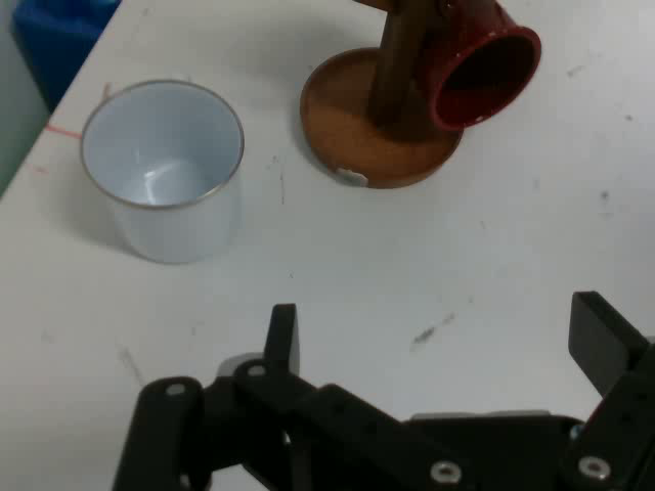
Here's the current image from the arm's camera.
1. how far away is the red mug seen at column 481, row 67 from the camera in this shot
The scene depth at the red mug seen at column 481, row 67 is 52.1 centimetres.
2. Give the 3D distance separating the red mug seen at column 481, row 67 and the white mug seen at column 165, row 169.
Measured in 3D, the distance from the red mug seen at column 481, row 67 to the white mug seen at column 165, row 169 is 27.5 centimetres.
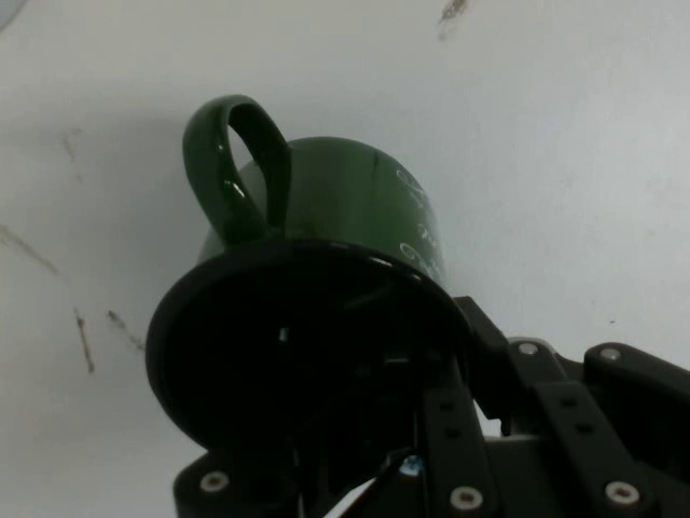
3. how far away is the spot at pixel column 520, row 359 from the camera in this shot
The scene depth at the spot at pixel column 520, row 359 is 14.3 centimetres.
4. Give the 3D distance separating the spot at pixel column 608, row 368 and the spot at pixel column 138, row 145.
Measured in 3D, the distance from the spot at pixel column 608, row 368 to the spot at pixel column 138, row 145 is 21.6 centimetres.
